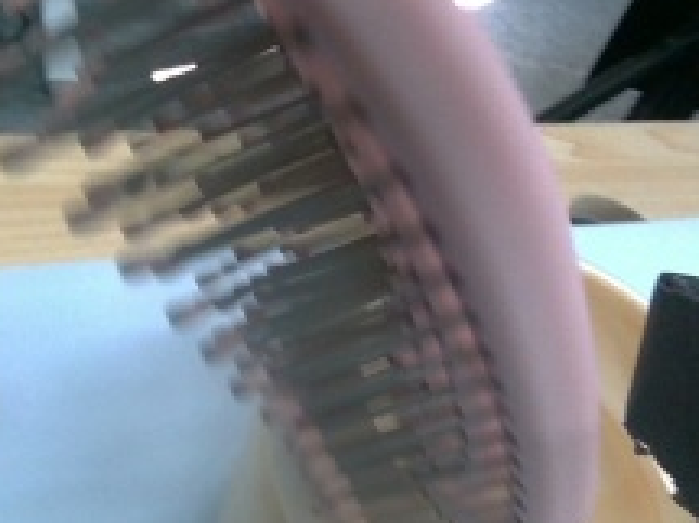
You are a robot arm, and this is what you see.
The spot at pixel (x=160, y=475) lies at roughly 20.6 cm from the camera.
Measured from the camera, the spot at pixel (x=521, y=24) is 190.7 cm away.
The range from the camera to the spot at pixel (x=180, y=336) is 24.2 cm.
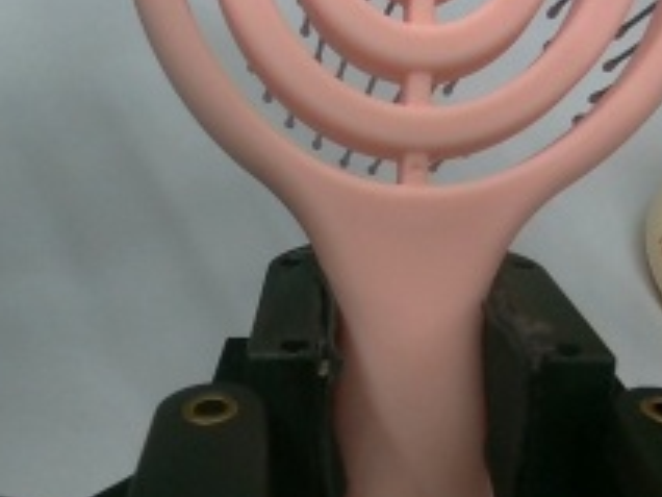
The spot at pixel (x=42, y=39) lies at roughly 30.5 cm from the camera.
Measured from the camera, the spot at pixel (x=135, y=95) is 28.9 cm away.
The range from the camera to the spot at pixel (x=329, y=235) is 8.2 cm.
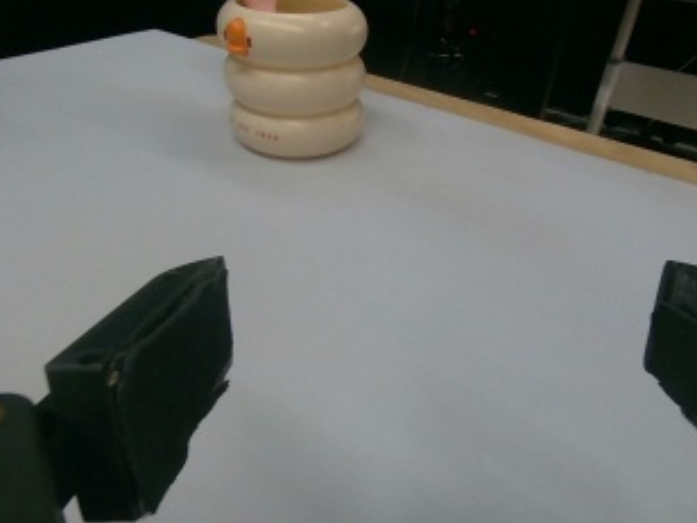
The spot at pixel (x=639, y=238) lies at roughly 29.3 cm from the camera.
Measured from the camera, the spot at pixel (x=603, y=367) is 21.3 cm away.
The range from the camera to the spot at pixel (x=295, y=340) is 22.7 cm.
